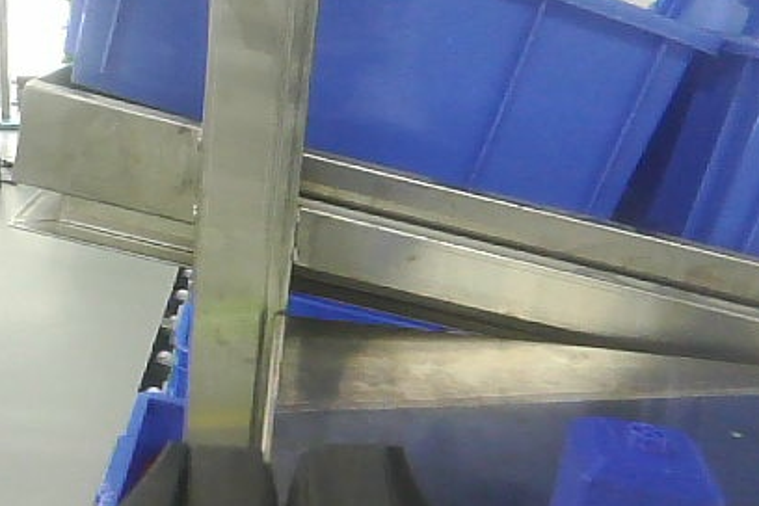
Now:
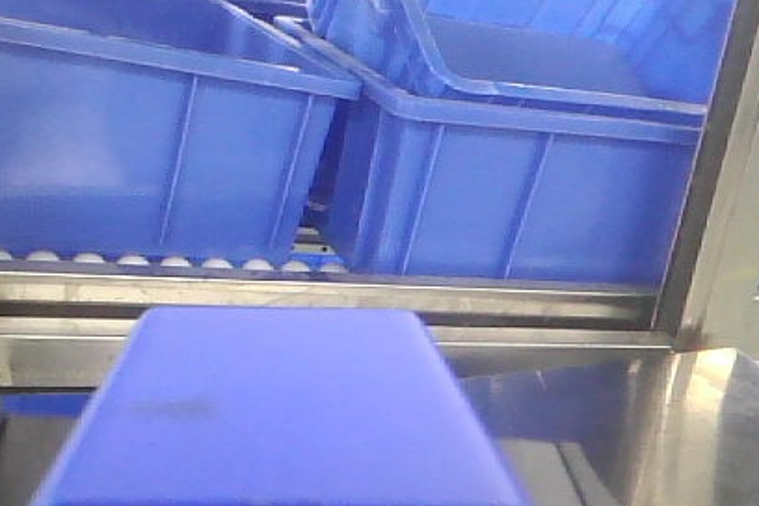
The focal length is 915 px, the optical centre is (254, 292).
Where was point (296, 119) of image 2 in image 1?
[642, 70]
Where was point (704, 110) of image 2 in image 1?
out of view
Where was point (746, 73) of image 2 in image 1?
out of view
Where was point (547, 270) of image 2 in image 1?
out of view
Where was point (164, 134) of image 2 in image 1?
[499, 63]
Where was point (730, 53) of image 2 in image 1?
out of view
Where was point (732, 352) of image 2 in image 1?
out of view
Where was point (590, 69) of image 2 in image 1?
out of view
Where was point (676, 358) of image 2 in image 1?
out of view
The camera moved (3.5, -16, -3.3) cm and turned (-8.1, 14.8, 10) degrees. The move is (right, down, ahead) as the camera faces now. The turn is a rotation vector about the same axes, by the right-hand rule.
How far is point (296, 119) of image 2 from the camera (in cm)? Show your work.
Match in image 1: (642, 70)
Lens distortion: small
With the camera's turn undone = (642, 70) rotated by (8.1, -14.8, -10) degrees = (345, -96)
Parallax in y = -96 - 119 = -215 px
Pixels from centre = -96 - 292 = -388 px
Depth = (focal length × move down - pixels from centre × move ahead) / parallax = (915 × (-16) - (-388) × (-3.3)) / (-215) = (-14640 - 1280.4) / (-215) = -15920.4 / (-215) = 74.0 cm
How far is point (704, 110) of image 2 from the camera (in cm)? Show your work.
Match in image 1: out of view, so can't triangulate
Depth ≈ 77.1 cm
